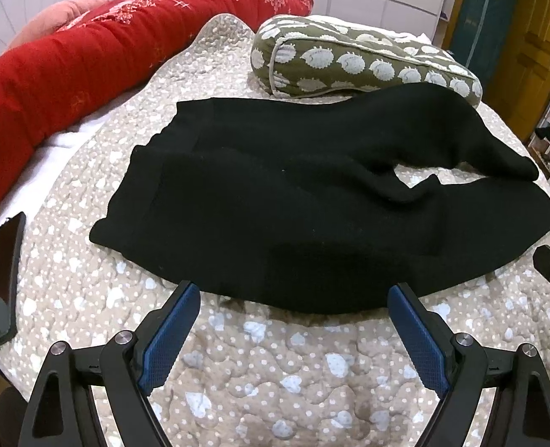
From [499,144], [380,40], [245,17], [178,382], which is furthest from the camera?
[245,17]

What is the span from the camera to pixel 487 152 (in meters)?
0.245

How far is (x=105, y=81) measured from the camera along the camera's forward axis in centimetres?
30.9

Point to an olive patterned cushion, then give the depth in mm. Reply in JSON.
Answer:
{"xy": [339, 58], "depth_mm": 305}

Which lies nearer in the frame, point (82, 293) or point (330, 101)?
point (82, 293)

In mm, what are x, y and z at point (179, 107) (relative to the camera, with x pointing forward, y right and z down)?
(323, -138, -163)

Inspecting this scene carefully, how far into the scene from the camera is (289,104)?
32.2 centimetres

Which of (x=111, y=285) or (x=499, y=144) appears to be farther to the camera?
(x=499, y=144)

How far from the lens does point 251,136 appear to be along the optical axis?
26.8 centimetres

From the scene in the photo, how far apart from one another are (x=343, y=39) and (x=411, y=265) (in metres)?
0.335

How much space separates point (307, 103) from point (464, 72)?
0.972 ft

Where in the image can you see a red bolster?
[87,54]

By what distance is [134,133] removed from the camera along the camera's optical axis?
289 millimetres

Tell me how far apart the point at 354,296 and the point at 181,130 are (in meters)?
0.260

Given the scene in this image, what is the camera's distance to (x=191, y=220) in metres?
0.181

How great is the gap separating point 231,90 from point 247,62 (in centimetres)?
14.7

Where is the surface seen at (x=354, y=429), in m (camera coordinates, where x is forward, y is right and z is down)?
(0.117, 0.046, 0.128)

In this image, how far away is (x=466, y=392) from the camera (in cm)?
4.4

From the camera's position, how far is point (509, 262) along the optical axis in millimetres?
174
